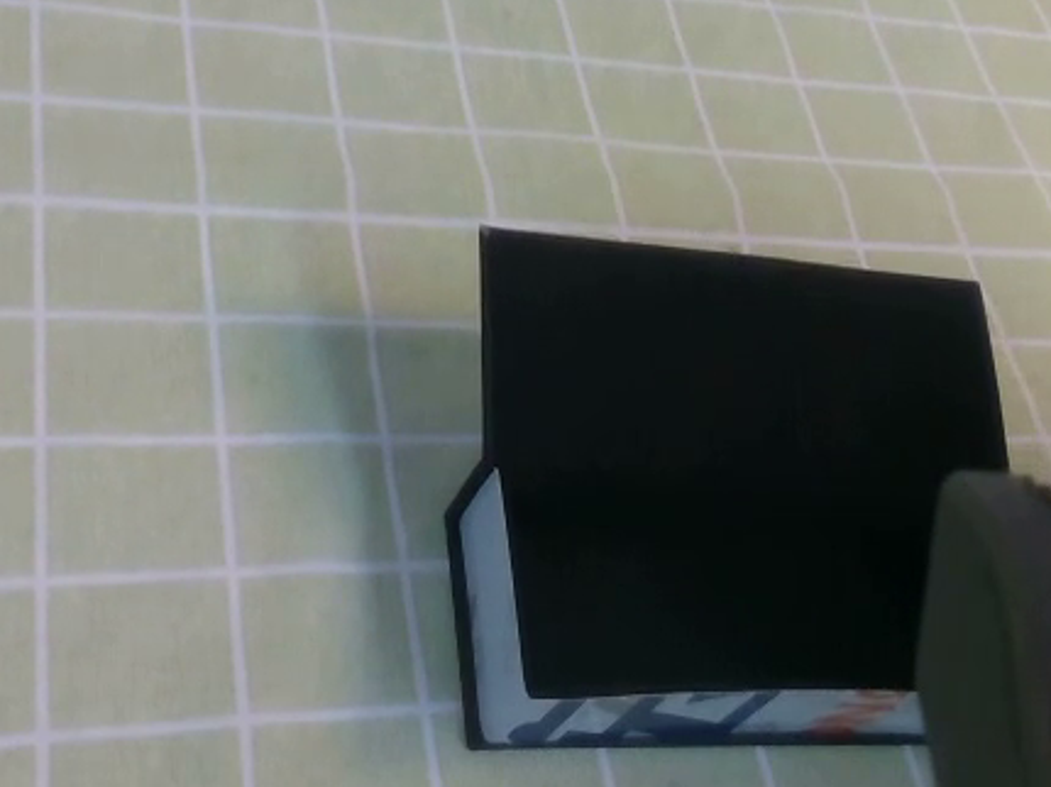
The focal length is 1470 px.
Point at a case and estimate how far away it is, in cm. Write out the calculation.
Location: (717, 482)
Endpoints: (698, 743), (751, 257)
Span in the image = sqrt((751 - 698)^2 + (743 - 257)^2) = 489 px
Real span ≈ 13.7 cm
Depth = focal length * real span / span in the image = 1470 * 13.7 / 489 = 41.2 cm
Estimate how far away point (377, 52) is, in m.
0.525
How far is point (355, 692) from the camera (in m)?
0.389
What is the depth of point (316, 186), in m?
0.482
